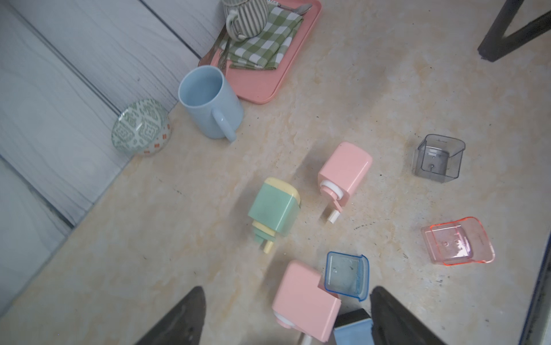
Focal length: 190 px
How far ahead of your fingertips is the orange tray near x=255, y=85, counting only the way the gripper faces? Answer: 40.4 cm
Before grasping the orange tray near x=255, y=85, should you move the gripper right? Answer: No
Work out how far left or right the cream-and-green pencil sharpener near x=276, y=205 is from the claw. Answer: 0.7 cm left
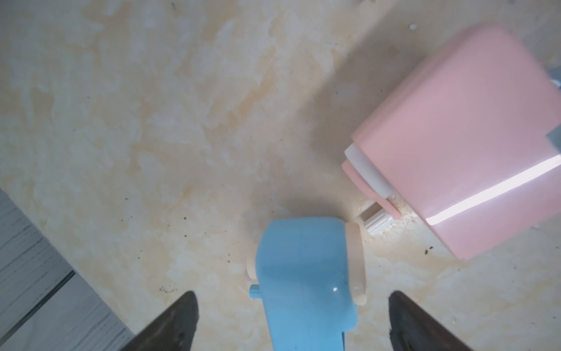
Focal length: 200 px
How far ahead of your fingertips is the pale blue pencil sharpener near x=308, y=268, counting only the way the gripper faces? Answer: 1.6 cm
Before grasping the pale blue pencil sharpener near x=308, y=268, should you move the gripper right? Answer: Yes
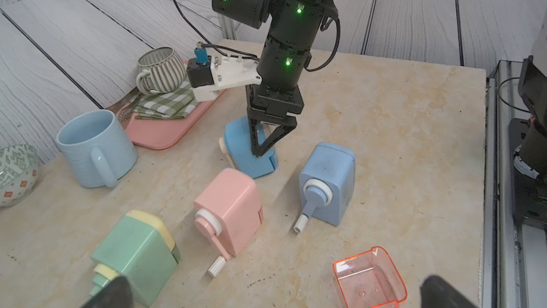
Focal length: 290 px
How far ahead of your fingertips is the white knob near x=218, y=265, counting only the way the gripper faces? Answer: 16.0 cm
Before grasping the pink pencil sharpener near x=229, y=208, should you move the gripper right? Answer: No
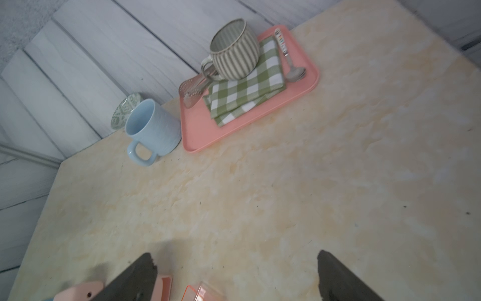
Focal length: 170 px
How far ahead of your fingertips is the tray near x=203, y=133, counting only the way the gripper faces? Answer: 29.8 cm
Before grasping the tray near x=203, y=133, should you move the gripper right? Answer: No
